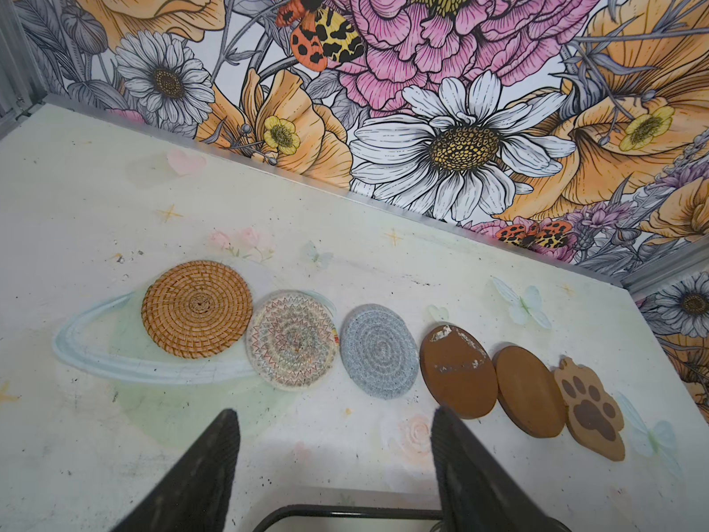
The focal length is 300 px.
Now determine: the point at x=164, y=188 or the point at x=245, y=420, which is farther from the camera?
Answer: The point at x=164, y=188.
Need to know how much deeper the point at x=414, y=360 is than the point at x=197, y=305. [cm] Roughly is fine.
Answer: About 7 centimeters.
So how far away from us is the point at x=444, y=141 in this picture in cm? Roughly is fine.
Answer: About 47 centimeters.
